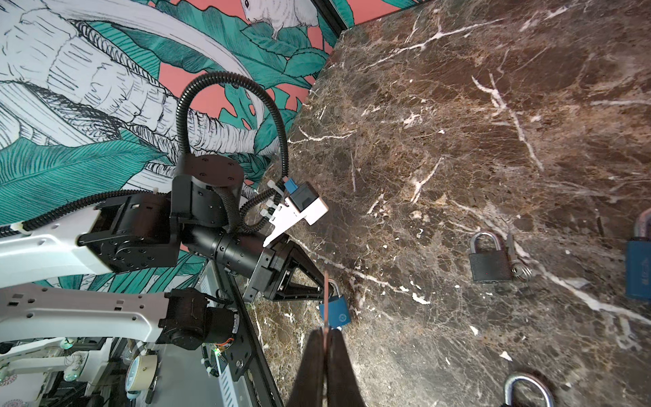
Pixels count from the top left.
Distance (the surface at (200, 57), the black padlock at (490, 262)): 0.698 m
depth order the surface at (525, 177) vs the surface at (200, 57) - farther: The surface at (200, 57)
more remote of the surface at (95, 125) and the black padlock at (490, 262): The surface at (95, 125)
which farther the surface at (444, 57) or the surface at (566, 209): The surface at (444, 57)
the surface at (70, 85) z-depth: 0.462 m
